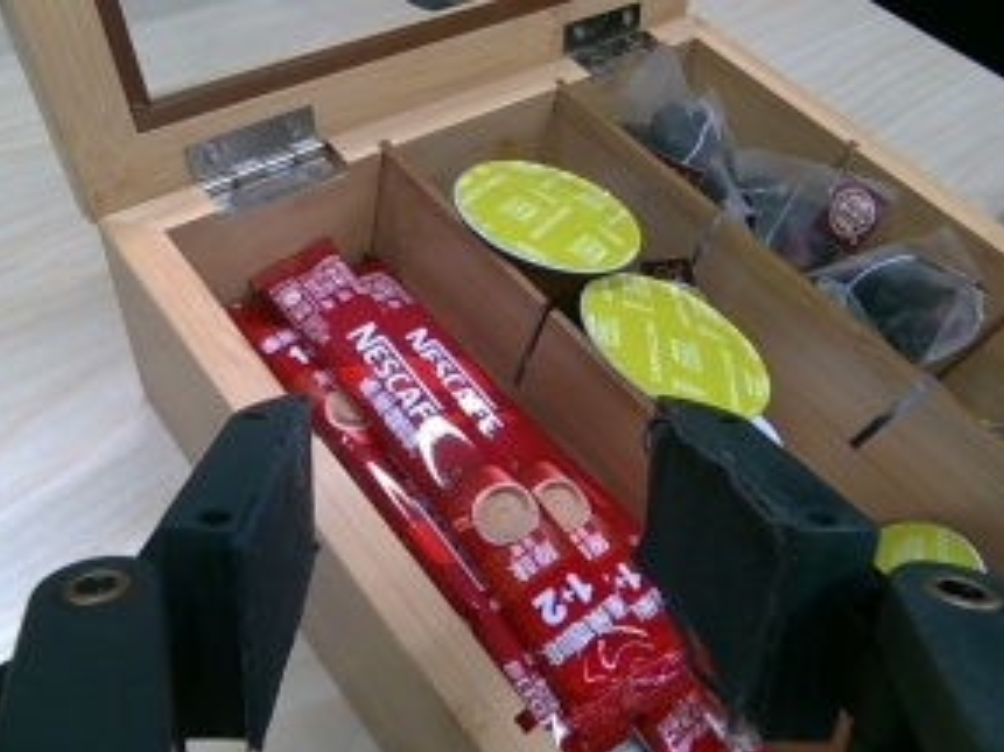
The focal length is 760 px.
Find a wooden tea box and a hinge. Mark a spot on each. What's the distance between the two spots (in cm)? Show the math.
Wooden tea box: at (463, 89), depth ≈ 23.3 cm
Hinge: at (267, 159), depth ≈ 20.4 cm
Difference across the image ≈ 6.3 cm
Depth difference = 23.3 - 20.4 = 2.9 cm
Distance = sqrt(difference across the image^2 + depth difference^2) = sqrt(6.3^2 + 2.9^2) = 6.9 cm
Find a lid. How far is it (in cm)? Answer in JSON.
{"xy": [148, 82], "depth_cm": 18.3}
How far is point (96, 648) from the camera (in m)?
0.060
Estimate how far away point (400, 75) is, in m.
0.219
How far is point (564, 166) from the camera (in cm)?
25.0
